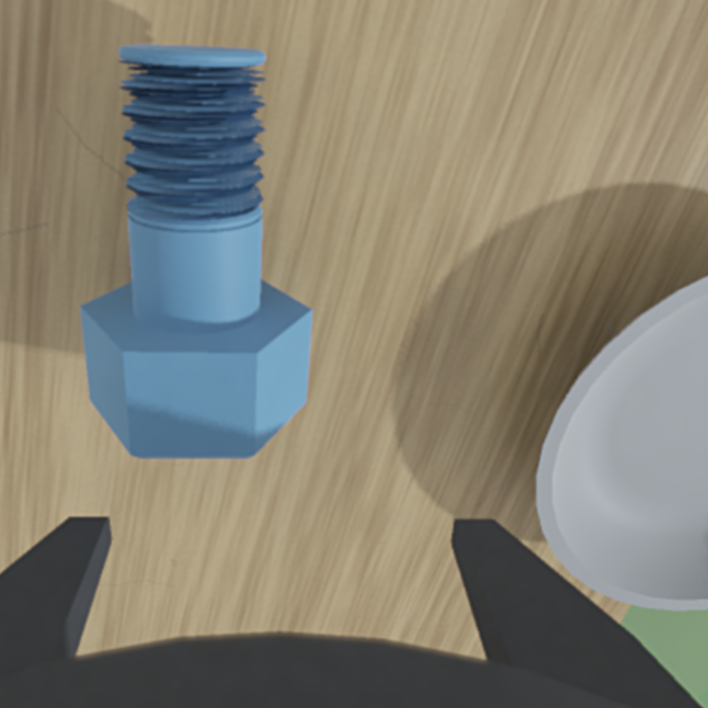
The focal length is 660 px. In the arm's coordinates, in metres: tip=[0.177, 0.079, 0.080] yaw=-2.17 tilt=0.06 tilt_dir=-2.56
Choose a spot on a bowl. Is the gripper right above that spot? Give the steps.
Bowl: at (663, 455)
Where the gripper would land: (271, 411)
Error right in the picture ≈ 0.079 m
Error up in the picture ≈ -0.011 m
Picture right, in the arm's axes = (cos(yaw), sin(yaw)) = (cos(-2.17), sin(-2.17)) = (-0.564, -0.826)
Picture up, in the arm's axes = (-sin(yaw), cos(yaw)) = (0.826, -0.564)
Move = error right × picture right + error up × picture up = 0.079 × (-0.564, -0.826) + (-0.011) × (0.826, -0.564) = (-0.054, -0.059) m
Goal = tip + move = (0.177, 0.079) + (-0.054, -0.059) = (0.123, 0.020) m
Distance to move = √((-0.054)² + (-0.059)²) = 0.080 m
Lined up (within 0.02 m)? 0.080 ≥ 0.02, so no
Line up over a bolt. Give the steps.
Bolt: at (195, 270)
Where the gripper would land: (271, 411)
Error right in the picture ≈ -0.012 m
Error up in the picture ≈ 0.038 m
Picture right, in the arm's axes = (cos(yaw), sin(yaw)) = (cos(-2.17), sin(-2.17)) = (-0.564, -0.826)
Picture up, in the arm's axes = (-sin(yaw), cos(yaw)) = (0.826, -0.564)
Move = error right × picture right + error up × picture up = -0.012 × (-0.564, -0.826) + 0.038 × (0.826, -0.564) = (0.038, -0.012) m
Goal = tip + move = (0.177, 0.079) + (0.038, -0.012) = (0.215, 0.067) m
Distance to move = √(0.038² + (-0.012)²) = 0.040 m
Lined up before the move (within 0.02 m)? 0.040 ≥ 0.02, so no
